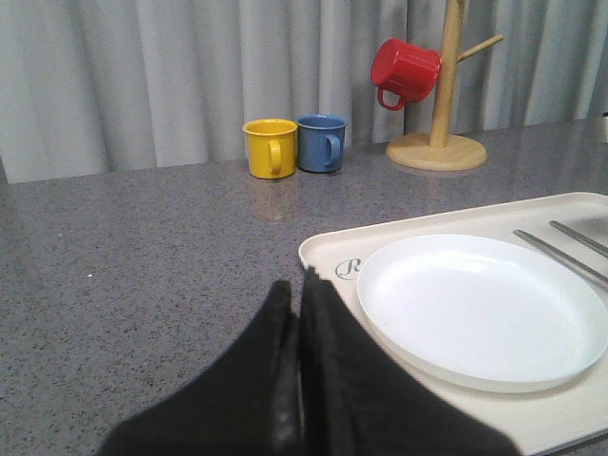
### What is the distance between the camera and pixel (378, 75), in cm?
I'd say 64.5 centimeters.

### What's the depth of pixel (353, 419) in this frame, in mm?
Close to 63 millimeters.

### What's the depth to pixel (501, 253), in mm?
About 426 millimeters from the camera.

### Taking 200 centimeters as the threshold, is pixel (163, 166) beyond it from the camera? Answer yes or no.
No.

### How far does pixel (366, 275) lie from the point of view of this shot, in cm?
Around 39.3 centimeters.

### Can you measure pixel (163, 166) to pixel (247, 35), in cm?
Roughly 22.6 centimeters in a straight line.

